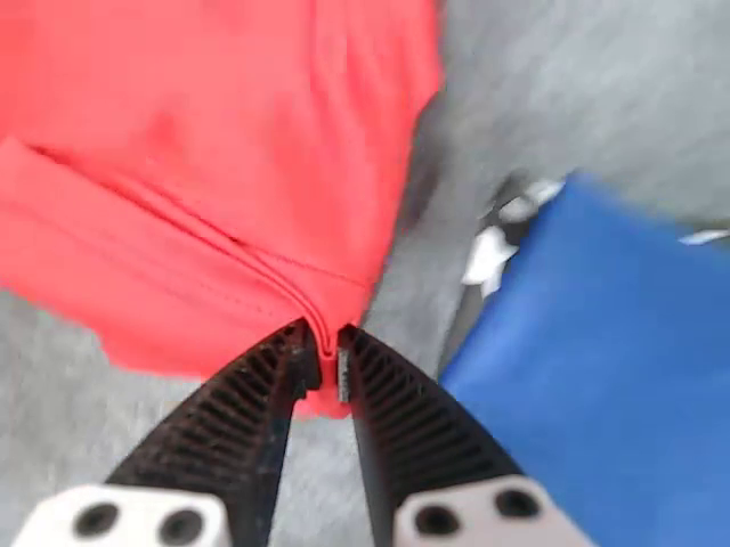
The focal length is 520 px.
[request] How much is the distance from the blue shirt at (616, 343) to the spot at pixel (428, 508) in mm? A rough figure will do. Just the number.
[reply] 166
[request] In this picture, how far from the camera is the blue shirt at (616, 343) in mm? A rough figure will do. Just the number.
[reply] 212
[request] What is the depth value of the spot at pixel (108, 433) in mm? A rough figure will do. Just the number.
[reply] 257
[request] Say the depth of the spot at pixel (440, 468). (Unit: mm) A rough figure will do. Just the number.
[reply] 86
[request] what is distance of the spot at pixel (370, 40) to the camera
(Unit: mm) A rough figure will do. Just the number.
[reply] 196
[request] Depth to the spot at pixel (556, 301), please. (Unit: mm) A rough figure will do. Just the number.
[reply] 206
